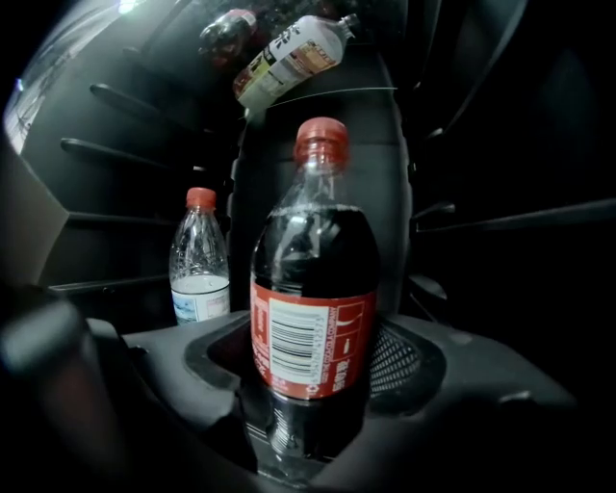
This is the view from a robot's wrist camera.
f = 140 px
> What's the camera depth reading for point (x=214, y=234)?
145 mm
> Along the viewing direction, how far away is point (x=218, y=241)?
149 mm
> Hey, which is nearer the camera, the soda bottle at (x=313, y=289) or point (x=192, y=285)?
The soda bottle at (x=313, y=289)
